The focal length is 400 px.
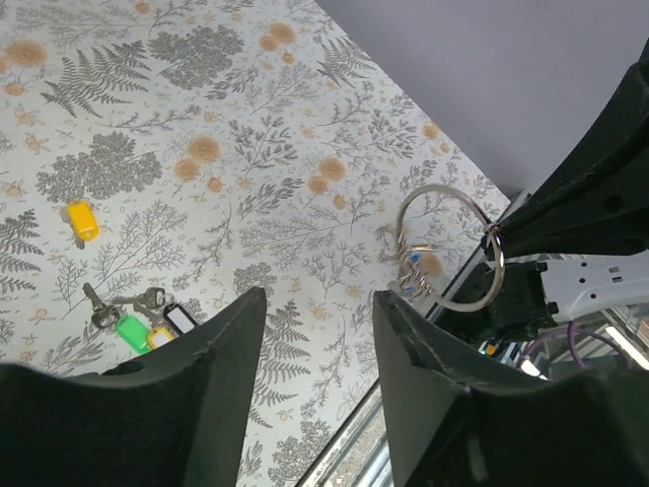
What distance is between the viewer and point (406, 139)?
0.668 meters

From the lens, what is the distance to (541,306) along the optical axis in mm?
425

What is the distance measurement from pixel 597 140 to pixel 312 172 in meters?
0.425

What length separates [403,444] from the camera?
0.097 m

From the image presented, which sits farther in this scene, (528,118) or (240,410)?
(528,118)

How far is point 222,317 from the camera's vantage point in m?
0.110

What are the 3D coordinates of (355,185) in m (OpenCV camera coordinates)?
(0.042, -0.095, 0.589)

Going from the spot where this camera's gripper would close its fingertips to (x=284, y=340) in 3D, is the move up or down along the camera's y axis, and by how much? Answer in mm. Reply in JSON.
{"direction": "down", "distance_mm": 89}

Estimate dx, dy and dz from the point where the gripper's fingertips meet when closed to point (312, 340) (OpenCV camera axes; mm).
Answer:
(-13, 91, 327)

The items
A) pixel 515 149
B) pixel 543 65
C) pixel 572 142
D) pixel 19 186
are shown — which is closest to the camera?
pixel 19 186

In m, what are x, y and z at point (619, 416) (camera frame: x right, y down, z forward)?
(0.024, 0.014, 0.032)

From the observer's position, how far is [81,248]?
1.381 feet

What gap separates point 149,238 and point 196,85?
0.796 feet

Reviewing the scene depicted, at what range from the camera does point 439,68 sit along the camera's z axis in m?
0.696

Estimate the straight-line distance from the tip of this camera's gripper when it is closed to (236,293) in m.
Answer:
0.332

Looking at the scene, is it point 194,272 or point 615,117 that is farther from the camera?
point 194,272

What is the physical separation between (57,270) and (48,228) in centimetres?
4.9

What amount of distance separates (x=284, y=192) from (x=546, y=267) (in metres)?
0.334

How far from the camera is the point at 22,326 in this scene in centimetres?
37.6

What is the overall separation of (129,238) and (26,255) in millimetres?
97

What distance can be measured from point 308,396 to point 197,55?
1.638 ft

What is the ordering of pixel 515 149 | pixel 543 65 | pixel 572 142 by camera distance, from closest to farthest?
pixel 543 65, pixel 572 142, pixel 515 149

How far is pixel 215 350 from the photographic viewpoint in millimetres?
86

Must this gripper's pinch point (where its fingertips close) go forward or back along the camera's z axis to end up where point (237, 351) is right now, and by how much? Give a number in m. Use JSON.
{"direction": "back", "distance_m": 0.049}

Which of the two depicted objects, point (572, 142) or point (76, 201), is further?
point (572, 142)

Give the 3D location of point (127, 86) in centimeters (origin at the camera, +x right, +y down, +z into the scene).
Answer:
(-26.3, -21.3, 51.4)

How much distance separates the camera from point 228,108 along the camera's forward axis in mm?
559
